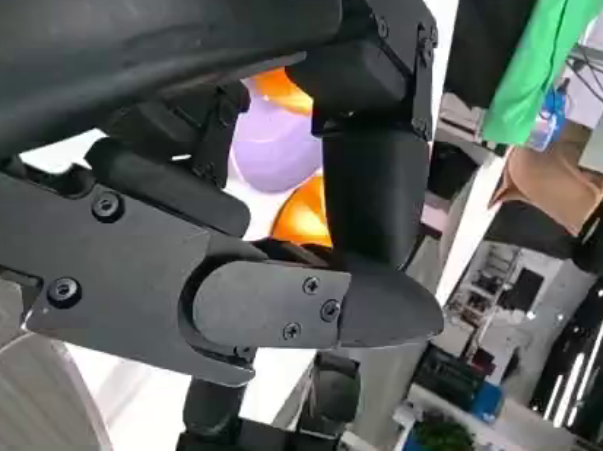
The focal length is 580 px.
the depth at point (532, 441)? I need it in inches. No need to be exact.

Approx. 198 inches.

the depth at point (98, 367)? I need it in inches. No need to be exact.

Approx. 14 inches.

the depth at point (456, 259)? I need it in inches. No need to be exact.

Approx. 55 inches.

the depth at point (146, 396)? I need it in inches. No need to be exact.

Approx. 17 inches.

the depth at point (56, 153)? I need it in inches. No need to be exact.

Approx. 10 inches.

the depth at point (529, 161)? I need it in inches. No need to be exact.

Approx. 52 inches.

